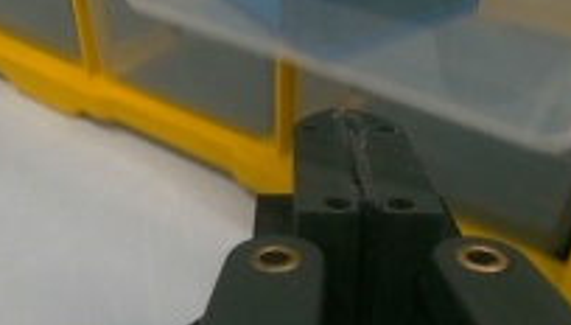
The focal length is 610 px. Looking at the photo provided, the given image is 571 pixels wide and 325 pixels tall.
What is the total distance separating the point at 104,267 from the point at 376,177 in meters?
0.180

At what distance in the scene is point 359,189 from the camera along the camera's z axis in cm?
9.0

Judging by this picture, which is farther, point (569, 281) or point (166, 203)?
point (166, 203)

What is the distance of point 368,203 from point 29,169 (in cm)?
24.8

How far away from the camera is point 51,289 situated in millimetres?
236

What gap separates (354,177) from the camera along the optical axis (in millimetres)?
92

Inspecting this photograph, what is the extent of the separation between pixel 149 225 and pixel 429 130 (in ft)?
0.414

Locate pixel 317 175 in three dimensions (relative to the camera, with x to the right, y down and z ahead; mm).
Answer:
(5, 2, 93)

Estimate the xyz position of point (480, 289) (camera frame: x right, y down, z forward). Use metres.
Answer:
(0.022, 0.015, 0.069)

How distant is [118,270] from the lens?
0.801 ft

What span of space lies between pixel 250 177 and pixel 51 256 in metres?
0.087

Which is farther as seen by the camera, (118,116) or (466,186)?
(118,116)

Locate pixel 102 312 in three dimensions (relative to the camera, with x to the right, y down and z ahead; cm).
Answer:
(-6.8, 5.5, 22.7)

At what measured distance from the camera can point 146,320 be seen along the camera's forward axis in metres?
0.224

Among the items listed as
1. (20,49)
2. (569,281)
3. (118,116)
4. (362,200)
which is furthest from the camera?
(20,49)

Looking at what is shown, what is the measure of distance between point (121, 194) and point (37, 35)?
0.371 ft

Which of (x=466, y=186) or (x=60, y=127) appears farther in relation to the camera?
(x=60, y=127)

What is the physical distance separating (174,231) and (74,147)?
0.085 meters

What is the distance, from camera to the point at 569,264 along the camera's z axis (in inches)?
7.68

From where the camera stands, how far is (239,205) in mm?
274

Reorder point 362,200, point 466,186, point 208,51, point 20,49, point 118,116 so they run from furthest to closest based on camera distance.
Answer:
point 20,49, point 118,116, point 208,51, point 466,186, point 362,200

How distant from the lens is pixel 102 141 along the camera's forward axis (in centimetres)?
31.4

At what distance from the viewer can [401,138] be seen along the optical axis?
11.2cm
